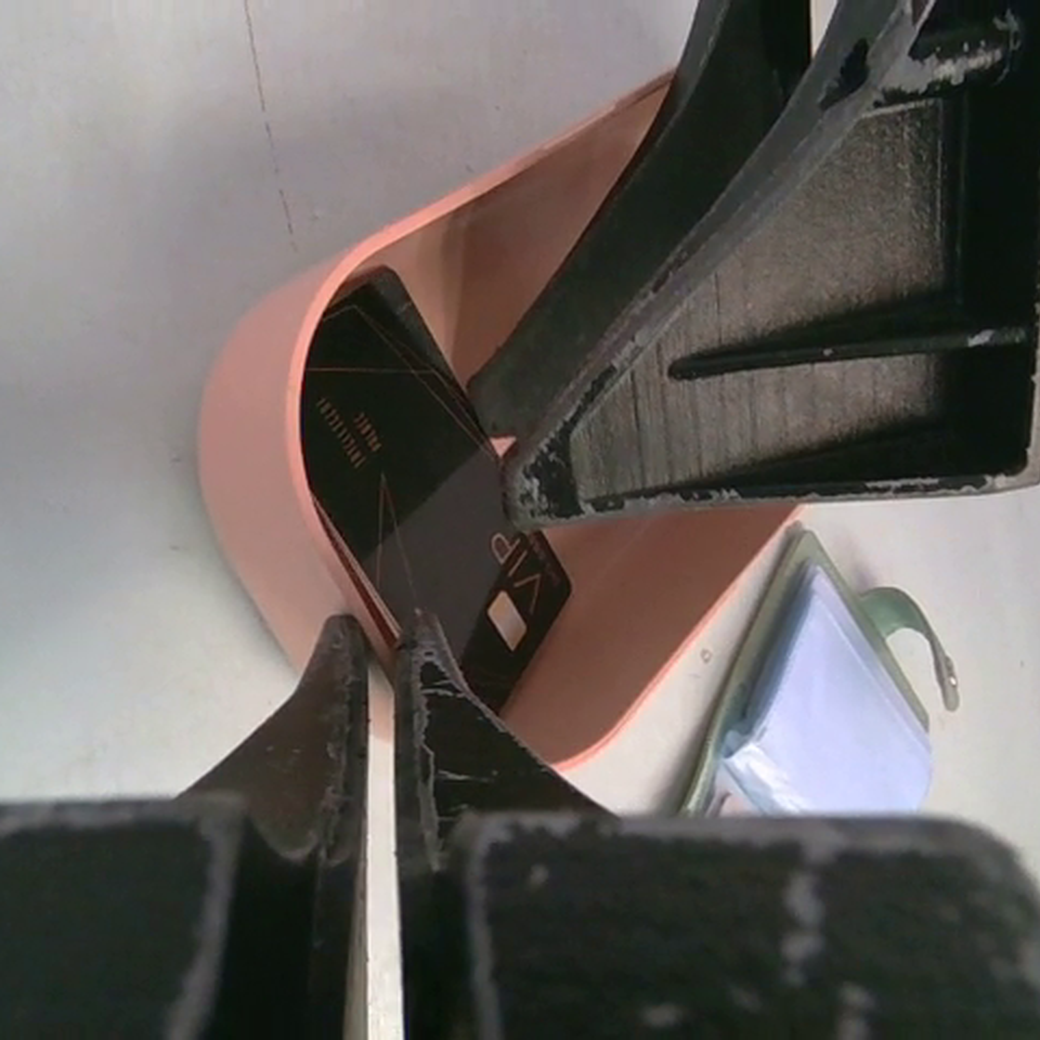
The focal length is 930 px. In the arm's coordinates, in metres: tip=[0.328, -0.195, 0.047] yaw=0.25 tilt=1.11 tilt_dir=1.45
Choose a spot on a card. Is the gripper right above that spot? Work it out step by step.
Card: at (401, 445)
Going straight down, the gripper lands at: (266, 631)
Offset right in the image ≈ 0.022 m
Offset up in the image ≈ 0.038 m
Image right, in the arm's axes = (cos(yaw), sin(yaw)) = (cos(0.25), sin(0.25)) = (0.969, 0.247)
Image up, in the arm's axes = (-sin(yaw), cos(yaw)) = (-0.247, 0.969)
Move = offset right · image right + offset up · image up = 0.022 · (0.969, 0.247) + 0.038 · (-0.247, 0.969) = (0.012, 0.042) m
Goal = tip + move = (0.328, -0.195) + (0.012, 0.042) = (0.340, -0.153) m
Length of the move = √(0.012² + 0.042²) = 0.044 m
Lined up (within 0.02 m)? 0.044 ≥ 0.02, so no
